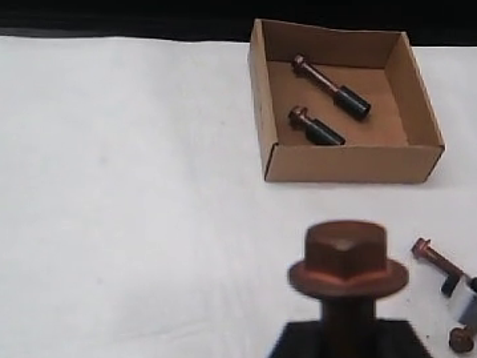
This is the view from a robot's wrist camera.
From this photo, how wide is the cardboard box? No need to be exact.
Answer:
Something like 16 centimetres.
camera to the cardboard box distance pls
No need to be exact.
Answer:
Roughly 64 centimetres.
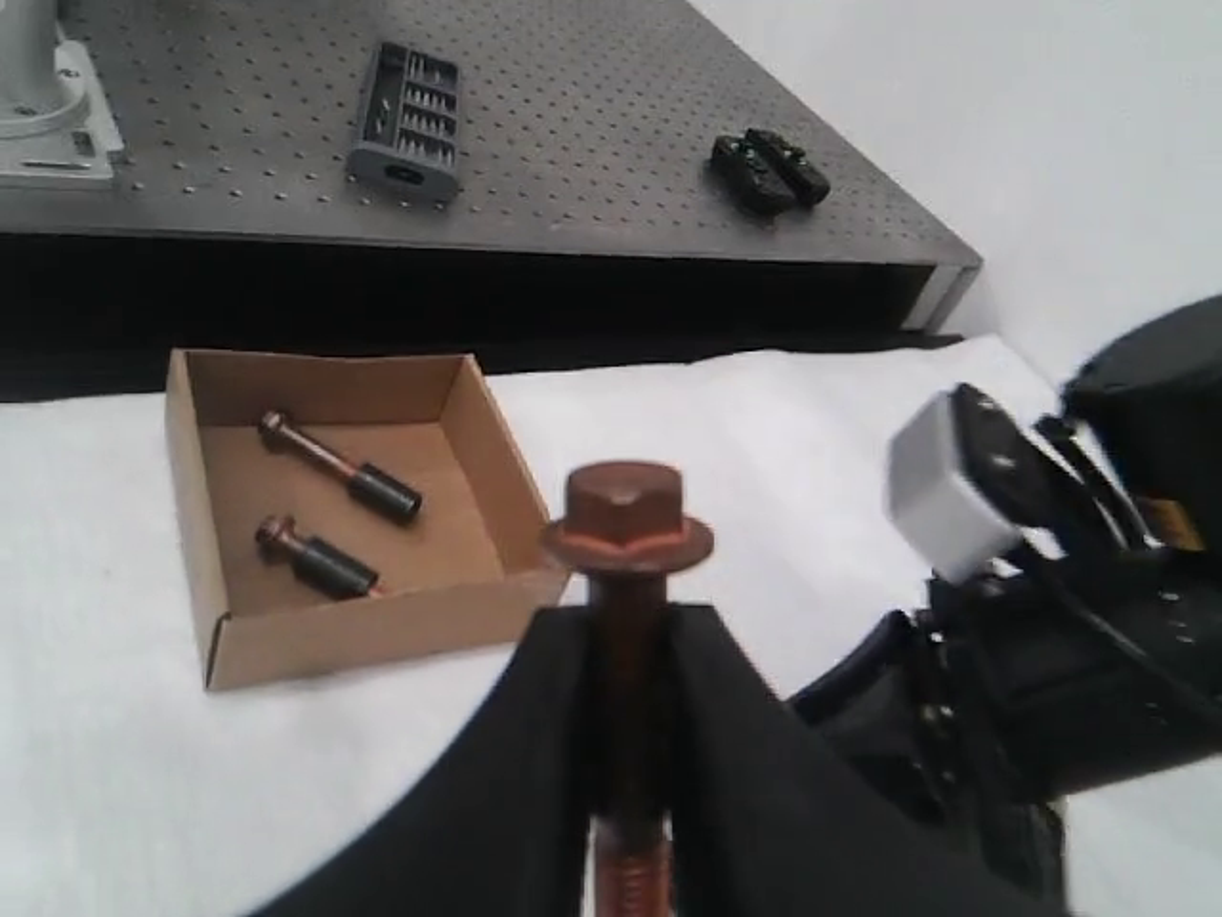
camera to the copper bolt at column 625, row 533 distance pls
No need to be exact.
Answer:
Roughly 10 centimetres.
